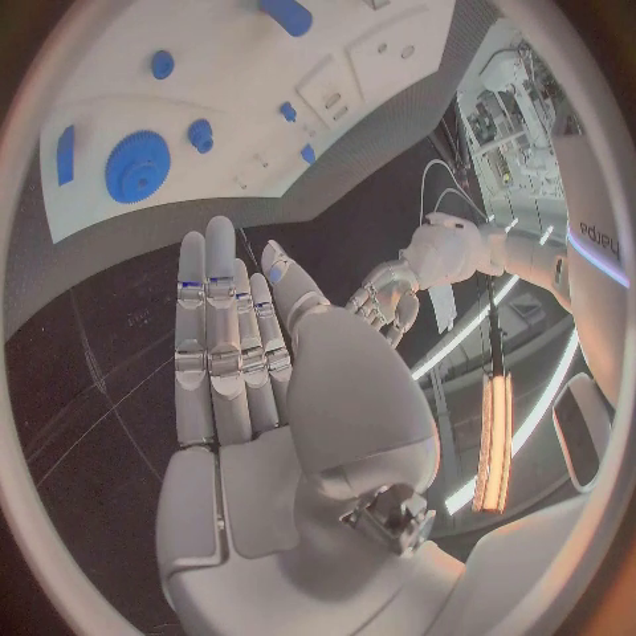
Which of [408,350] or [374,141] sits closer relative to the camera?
[374,141]

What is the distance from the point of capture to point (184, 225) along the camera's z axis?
23.0 cm

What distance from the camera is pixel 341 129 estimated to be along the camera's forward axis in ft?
0.821

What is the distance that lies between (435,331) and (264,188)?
1287 millimetres

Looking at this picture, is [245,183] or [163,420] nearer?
[245,183]

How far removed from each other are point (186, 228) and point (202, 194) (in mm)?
71

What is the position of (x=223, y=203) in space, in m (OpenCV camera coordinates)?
(-0.152, -0.158, 0.260)

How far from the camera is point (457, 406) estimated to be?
6.699ft

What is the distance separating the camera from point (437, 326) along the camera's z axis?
108.3cm

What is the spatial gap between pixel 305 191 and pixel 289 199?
5.1 cm

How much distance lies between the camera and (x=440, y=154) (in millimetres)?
487

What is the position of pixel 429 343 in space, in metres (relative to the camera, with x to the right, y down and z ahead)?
(0.852, 0.146, 1.125)

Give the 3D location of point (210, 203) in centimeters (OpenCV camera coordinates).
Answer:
(-16.1, -14.5, 23.2)

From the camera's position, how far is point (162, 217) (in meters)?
0.174

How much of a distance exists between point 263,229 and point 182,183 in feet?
2.901

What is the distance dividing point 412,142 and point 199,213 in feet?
2.267

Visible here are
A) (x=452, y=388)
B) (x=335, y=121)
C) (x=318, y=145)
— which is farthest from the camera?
(x=452, y=388)

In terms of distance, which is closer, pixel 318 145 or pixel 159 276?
pixel 318 145

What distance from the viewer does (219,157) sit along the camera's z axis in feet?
0.539

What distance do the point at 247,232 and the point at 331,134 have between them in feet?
2.756

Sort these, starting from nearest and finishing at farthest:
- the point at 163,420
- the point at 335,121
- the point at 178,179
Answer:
the point at 178,179 < the point at 335,121 < the point at 163,420

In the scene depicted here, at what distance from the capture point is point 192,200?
0.197 meters

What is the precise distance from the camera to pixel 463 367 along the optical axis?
8.197ft
